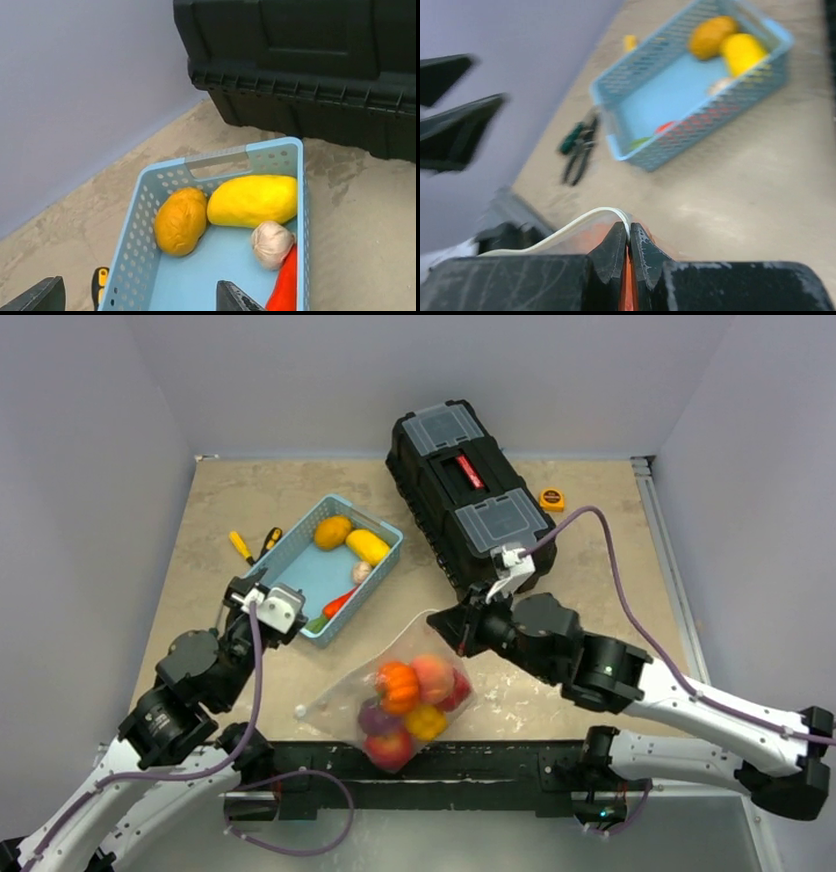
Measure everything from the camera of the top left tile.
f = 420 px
Please work out how wide the pale garlic at (272, 242) is. Answer: 4.3 centimeters
To pick up the orange fruit at (181, 220), how wide is it across? Answer: 6.4 centimeters
Measure the orange fruit at (181, 220) for me, longest side. Answer: 9.2 centimeters
Please determine how far apart the orange fruit at (181, 220) and the pale garlic at (272, 242) are. Answer: 11.9 centimeters
Please tell me the depth of the pale garlic at (272, 242) as seen from the camera. Answer: 44.5 centimeters
